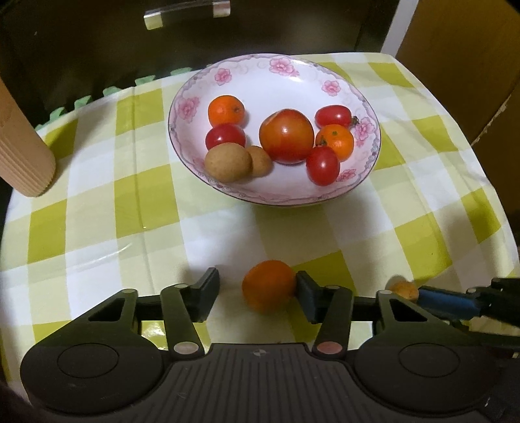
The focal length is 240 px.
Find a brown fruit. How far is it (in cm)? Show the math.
Pixel: (262, 163)
Edges: (257, 145), (263, 175)
Size in the image = sqrt((263 - 257)^2 + (175 - 145)^2) = 31 px
True size: about 2.3 cm
Depth = focal length * true size / size in the image = 240 * 2.3 / 31 = 17.8 cm
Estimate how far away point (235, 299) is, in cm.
16.4
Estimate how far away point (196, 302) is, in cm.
10.6
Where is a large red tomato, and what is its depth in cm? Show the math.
Pixel: (286, 135)
Edges: (270, 115), (305, 159)
Size in the image = sqrt((305 - 270)^2 + (159 - 115)^2) = 56 px
True size: about 4.3 cm
Depth = focal length * true size / size in the image = 240 * 4.3 / 56 = 18.4 cm
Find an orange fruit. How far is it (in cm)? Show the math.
Pixel: (269, 284)
Edges: (265, 261), (273, 311)
Size in the image = sqrt((273 - 265)^2 + (311 - 261)^2) = 51 px
True size: about 3.3 cm
Depth = focal length * true size / size in the image = 240 * 3.3 / 51 = 15.5 cm
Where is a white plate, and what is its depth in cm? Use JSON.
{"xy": [268, 83], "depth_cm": 23.3}
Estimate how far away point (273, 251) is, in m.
0.18
